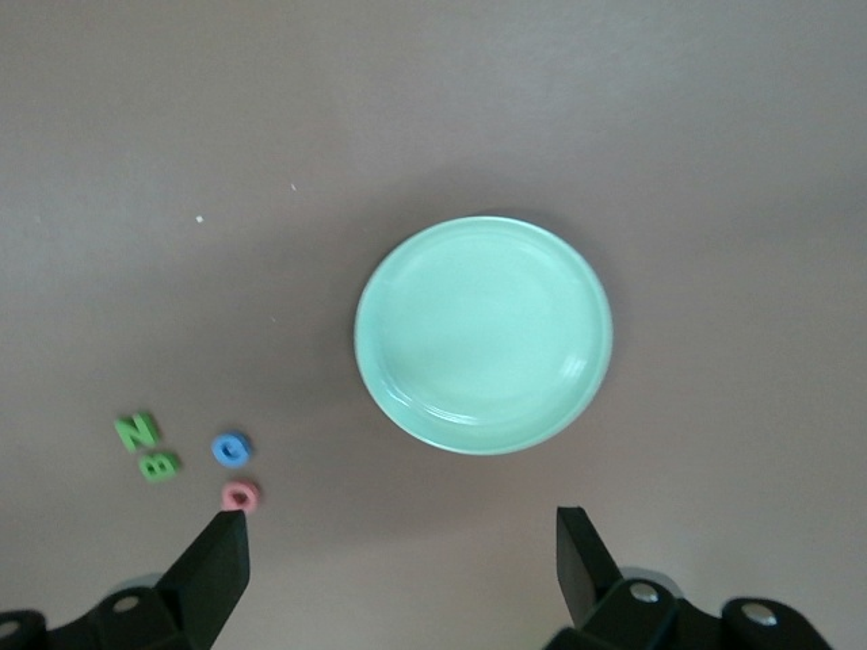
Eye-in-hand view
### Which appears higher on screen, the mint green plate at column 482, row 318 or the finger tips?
the mint green plate at column 482, row 318

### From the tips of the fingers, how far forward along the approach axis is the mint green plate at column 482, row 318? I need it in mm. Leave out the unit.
268

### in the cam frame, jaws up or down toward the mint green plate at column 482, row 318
up

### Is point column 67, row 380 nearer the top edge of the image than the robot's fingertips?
yes

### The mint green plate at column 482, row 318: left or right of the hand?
right

